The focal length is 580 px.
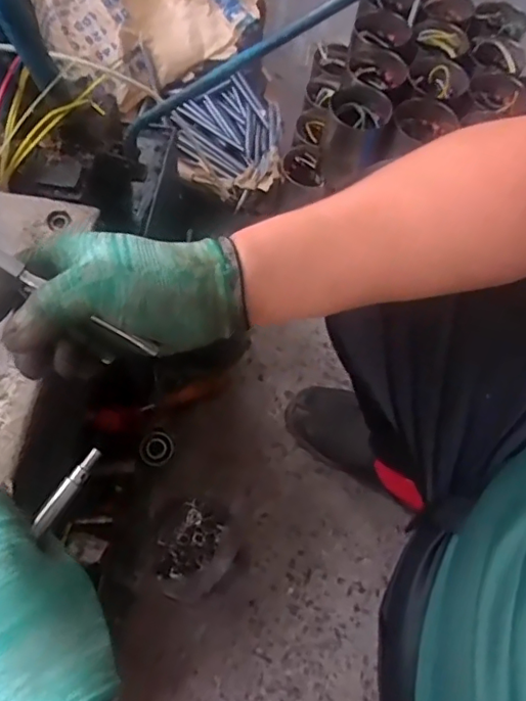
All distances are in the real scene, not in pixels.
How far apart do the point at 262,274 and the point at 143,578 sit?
0.562m

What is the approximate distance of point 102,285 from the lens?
12.10 inches

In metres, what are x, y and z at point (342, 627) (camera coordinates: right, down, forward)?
(0.100, 0.349, 0.780)

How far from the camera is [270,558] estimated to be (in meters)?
0.809

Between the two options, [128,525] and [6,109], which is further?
[128,525]

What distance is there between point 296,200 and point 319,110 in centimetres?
16.0

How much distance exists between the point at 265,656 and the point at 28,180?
24.71 inches

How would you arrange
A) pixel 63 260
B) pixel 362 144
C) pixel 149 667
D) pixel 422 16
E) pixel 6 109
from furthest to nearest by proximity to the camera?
pixel 422 16, pixel 362 144, pixel 149 667, pixel 6 109, pixel 63 260

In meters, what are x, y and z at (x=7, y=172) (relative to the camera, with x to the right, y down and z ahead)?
(-0.261, -0.183, 0.577)

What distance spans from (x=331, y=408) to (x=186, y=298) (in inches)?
22.22

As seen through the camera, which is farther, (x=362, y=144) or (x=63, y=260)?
(x=362, y=144)

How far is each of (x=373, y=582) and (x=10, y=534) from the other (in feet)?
1.962

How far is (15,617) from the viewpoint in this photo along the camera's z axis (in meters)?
0.298

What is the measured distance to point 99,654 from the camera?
326mm

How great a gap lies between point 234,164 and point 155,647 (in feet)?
2.432

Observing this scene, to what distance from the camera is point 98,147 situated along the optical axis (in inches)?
24.93

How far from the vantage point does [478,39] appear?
92.6 cm

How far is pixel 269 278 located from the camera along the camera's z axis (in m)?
0.352

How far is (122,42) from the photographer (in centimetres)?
89.7

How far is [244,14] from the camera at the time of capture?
0.912 metres

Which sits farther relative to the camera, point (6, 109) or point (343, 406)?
point (343, 406)

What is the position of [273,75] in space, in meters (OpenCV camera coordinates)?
(0.023, -0.585, 1.192)

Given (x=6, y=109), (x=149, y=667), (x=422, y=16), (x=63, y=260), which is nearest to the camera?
(x=63, y=260)
